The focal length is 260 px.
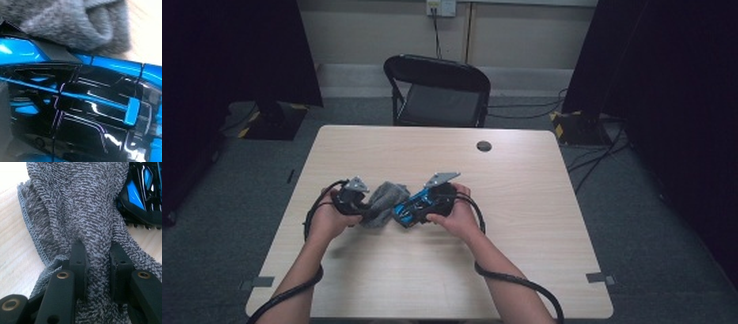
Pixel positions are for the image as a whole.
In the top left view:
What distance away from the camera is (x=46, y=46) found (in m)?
0.125

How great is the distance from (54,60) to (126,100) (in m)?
0.040

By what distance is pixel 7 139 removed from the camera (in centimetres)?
9.1

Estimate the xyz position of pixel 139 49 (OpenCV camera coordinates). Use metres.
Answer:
(0.035, -0.019, 0.155)

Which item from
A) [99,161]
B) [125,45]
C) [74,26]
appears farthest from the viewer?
[125,45]

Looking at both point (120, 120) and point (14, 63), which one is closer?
point (120, 120)

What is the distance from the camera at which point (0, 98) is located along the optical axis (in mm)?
80

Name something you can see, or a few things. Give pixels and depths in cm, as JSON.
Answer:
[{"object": "toy car", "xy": [98, 135], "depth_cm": 9.4}]

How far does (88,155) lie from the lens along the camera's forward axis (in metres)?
0.094

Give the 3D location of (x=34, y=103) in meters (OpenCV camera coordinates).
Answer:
(-0.019, 0.009, 0.105)

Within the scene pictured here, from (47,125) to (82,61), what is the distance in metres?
0.036

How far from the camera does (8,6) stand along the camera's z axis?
132 mm

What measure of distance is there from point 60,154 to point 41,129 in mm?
12

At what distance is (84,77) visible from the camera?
0.352 feet

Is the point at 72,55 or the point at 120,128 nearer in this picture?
the point at 120,128

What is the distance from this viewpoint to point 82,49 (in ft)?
0.421

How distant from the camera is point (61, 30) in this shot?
4.80 inches

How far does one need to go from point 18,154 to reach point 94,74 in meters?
0.044
